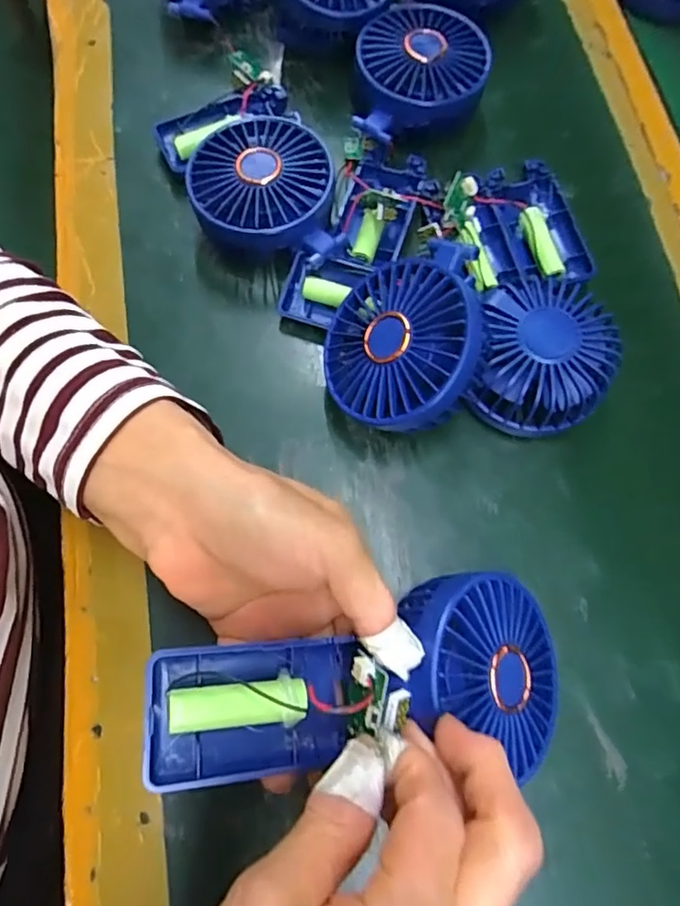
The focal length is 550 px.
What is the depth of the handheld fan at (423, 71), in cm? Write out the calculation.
Opposite edges: (422, 3), (422, 131)
True span ≈ 8.5 cm
Span in the image = 131 − 3 = 128 px
Depth = focal length × true span / span in the image = 550 × 8.5 / 128 = 36.5 cm
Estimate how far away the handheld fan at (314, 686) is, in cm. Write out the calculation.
Opposite edges: (144, 686), (557, 676)
True span ≈ 15.9 cm
Span in the image = √((557 − 144)² + (686 − 676)²) = 413 px
Depth = focal length × true span / span in the image = 550 × 15.9 / 413 = 21.2 cm
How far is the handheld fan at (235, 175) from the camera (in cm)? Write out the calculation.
Opposite edges: (215, 99), (298, 246)
True span ≈ 10.7 cm
Span in the image = √((298 − 215)² + (246 − 99)²) = 169 px
Depth = focal length × true span / span in the image = 550 × 10.7 / 169 = 34.8 cm
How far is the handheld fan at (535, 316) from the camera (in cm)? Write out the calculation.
Opposite edges: (541, 162), (527, 438)
True span ≈ 16.4 cm
Span in the image = √((541 − 527)² + (438 − 162)²) = 276 px
Depth = focal length × true span / span in the image = 550 × 16.4 / 276 = 32.7 cm
